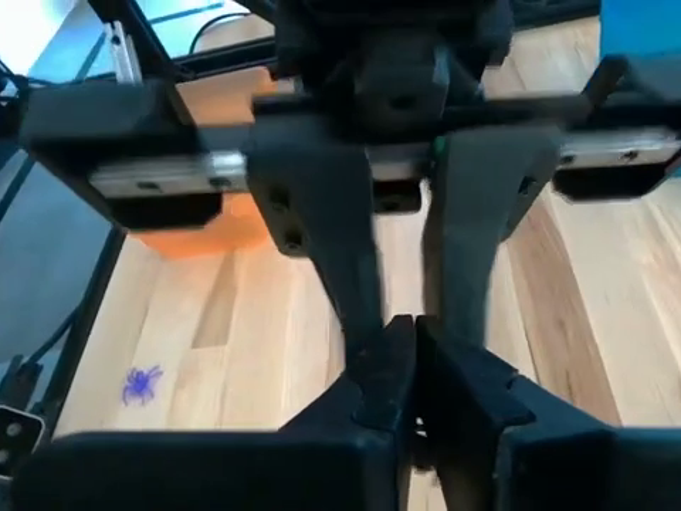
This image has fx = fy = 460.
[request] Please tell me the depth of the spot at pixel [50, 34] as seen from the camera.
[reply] 104.3 inches
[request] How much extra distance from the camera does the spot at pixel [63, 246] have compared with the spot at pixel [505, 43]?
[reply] 63.1 inches
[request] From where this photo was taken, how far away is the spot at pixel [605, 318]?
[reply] 11.8 inches
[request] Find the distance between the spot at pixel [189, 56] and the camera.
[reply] 24.8 inches
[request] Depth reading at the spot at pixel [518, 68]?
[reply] 18.7 inches
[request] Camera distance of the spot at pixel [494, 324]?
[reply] 12.6 inches
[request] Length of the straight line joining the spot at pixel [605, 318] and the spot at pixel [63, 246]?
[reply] 72.5 inches
